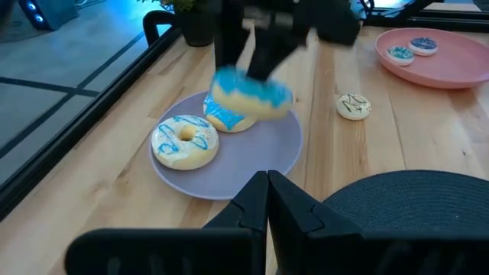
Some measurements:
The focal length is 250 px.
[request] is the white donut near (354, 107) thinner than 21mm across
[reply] No.
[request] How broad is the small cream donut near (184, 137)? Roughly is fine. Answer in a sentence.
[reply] I'd say 81mm.
